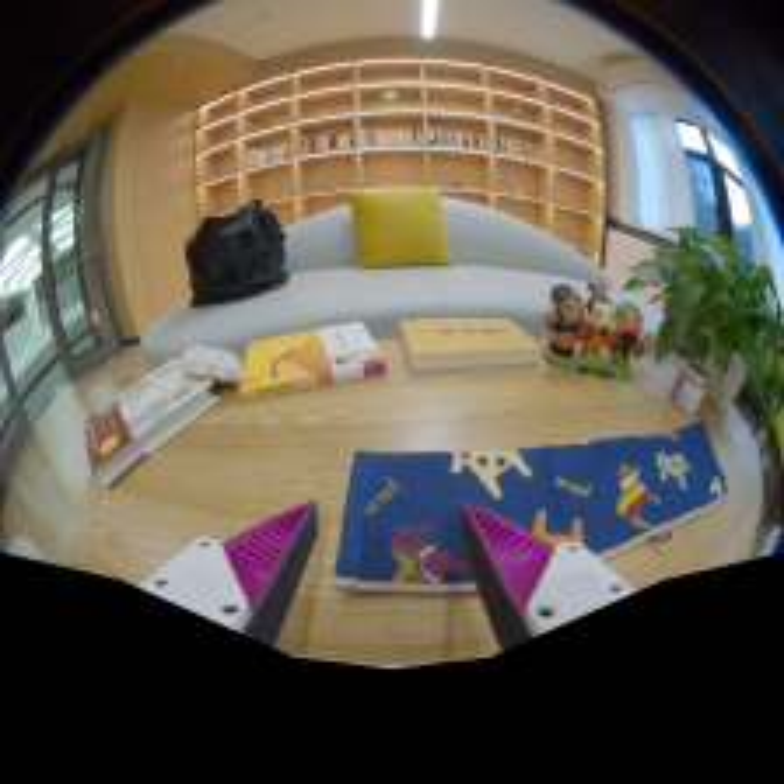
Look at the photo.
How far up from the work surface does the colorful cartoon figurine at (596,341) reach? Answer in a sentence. I'd say 5.0 inches.
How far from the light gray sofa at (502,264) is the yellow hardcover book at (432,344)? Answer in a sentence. That's roughly 42.2 inches.
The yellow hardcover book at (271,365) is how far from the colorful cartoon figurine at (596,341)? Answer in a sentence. My estimate is 20.1 inches.
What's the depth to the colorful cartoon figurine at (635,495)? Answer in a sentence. I'd estimate 8.7 inches.
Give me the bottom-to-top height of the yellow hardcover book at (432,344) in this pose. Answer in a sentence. Its top is 1.0 inches up.
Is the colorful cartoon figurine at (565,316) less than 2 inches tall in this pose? No
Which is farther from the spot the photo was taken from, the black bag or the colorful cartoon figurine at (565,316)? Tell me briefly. The black bag, I'd say.
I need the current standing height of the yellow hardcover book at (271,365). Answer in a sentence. Its top is 0.8 inches up.
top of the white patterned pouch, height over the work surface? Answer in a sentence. Its top is 2.6 inches up.
